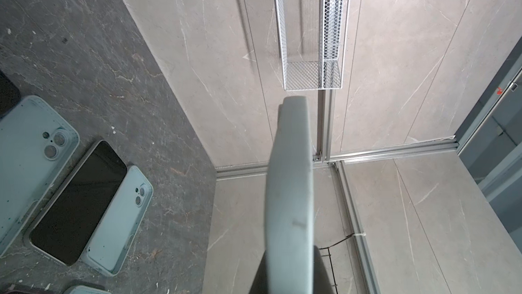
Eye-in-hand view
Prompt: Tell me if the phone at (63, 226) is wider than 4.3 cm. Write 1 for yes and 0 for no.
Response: 1

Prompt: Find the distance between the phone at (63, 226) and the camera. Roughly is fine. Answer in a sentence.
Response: From the lens, the phone at (63, 226) is about 28 cm away.

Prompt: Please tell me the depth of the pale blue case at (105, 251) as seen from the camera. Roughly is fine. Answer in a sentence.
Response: From where the picture was taken, the pale blue case at (105, 251) is about 34 cm away.

